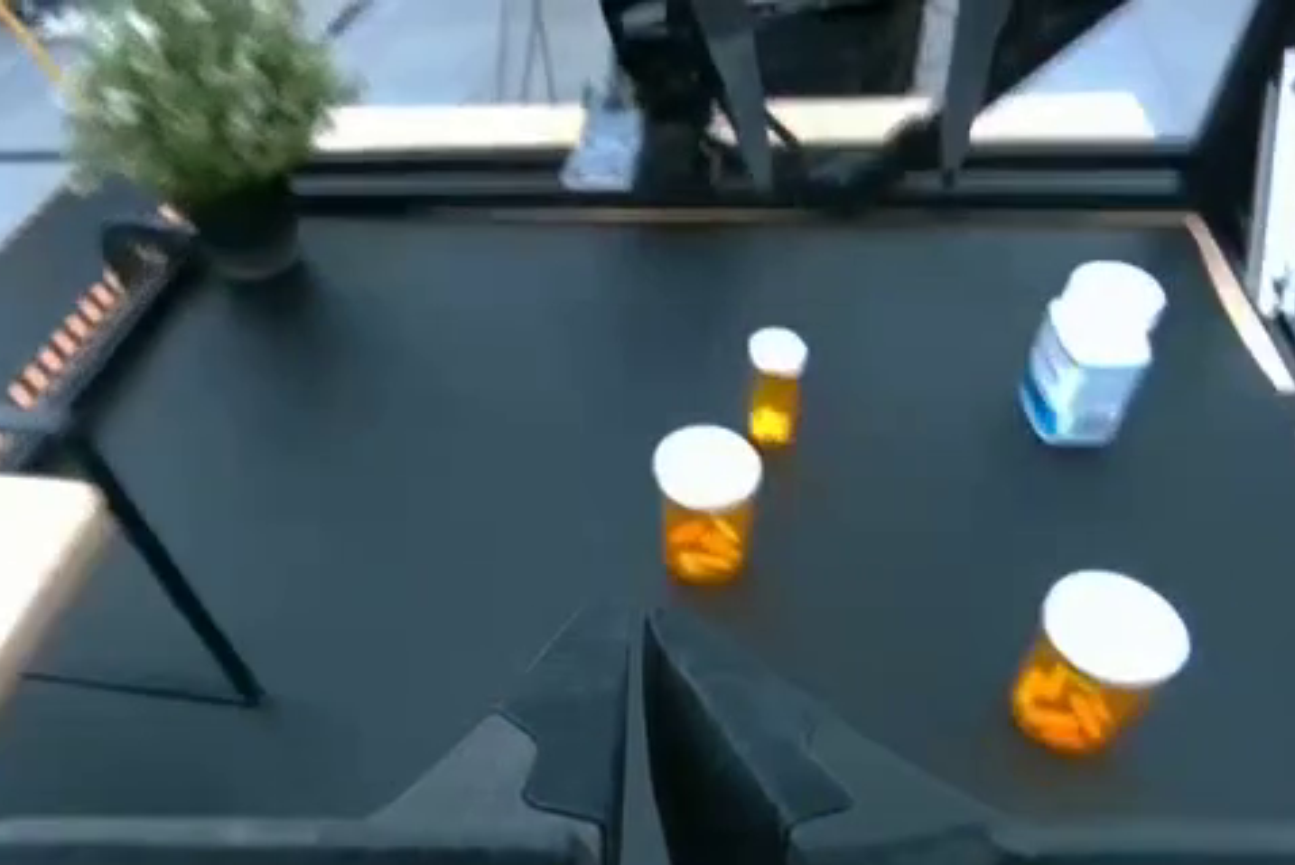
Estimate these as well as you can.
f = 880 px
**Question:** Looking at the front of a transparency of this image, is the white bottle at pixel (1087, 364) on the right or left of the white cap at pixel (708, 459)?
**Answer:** right

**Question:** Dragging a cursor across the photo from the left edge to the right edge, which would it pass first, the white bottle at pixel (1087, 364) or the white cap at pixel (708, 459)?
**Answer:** the white cap

